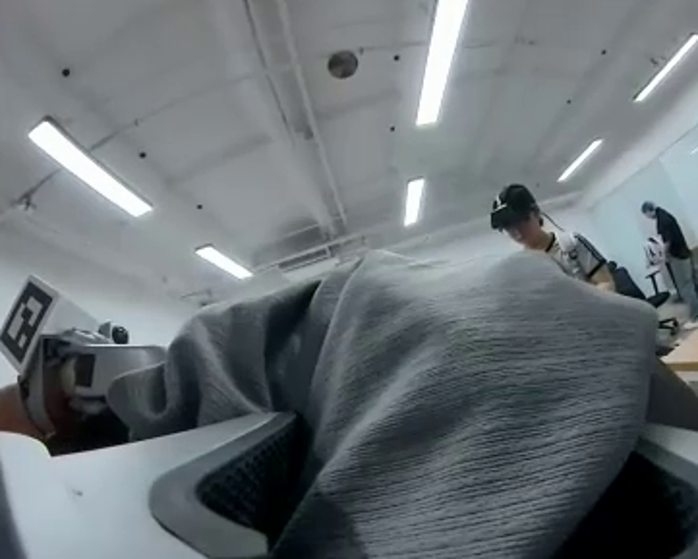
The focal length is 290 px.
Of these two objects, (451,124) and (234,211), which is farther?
(234,211)

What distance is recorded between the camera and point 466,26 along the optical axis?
214.4 centimetres

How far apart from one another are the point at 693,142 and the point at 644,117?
100.7 cm

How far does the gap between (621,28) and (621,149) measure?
2.497 metres

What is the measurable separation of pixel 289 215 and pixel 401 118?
7.240 ft

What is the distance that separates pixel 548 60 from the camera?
100.93 inches

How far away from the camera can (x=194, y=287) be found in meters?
5.285

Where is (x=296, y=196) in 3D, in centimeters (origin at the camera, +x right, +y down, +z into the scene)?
(-76.4, -116.0, 417.2)

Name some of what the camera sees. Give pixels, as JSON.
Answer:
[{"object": "sweatshirt", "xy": [466, 409]}]

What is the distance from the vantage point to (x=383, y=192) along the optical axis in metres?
4.839

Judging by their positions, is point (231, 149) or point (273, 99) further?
point (231, 149)

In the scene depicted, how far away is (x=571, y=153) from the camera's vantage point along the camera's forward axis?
4.569m

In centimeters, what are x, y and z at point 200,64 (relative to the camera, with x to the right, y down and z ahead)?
(-127.6, -163.4, 201.1)

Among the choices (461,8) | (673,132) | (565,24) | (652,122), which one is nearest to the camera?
(461,8)

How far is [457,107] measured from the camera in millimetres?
3247

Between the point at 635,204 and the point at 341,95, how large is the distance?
17.388 feet

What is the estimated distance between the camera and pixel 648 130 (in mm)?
2825

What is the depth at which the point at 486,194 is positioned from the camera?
5299 millimetres
